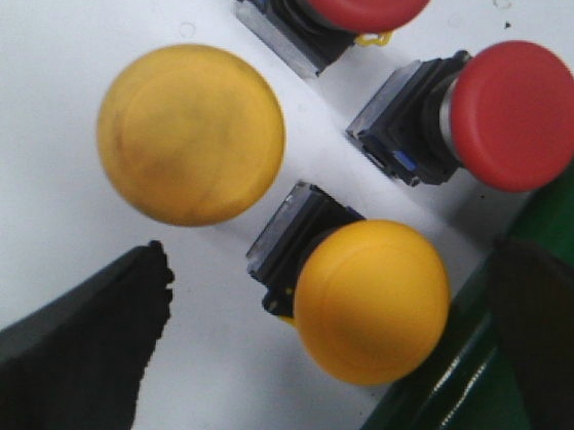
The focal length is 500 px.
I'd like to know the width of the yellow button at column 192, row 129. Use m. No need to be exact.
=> 0.04 meters.
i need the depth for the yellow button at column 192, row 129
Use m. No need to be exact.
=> 0.10 meters.
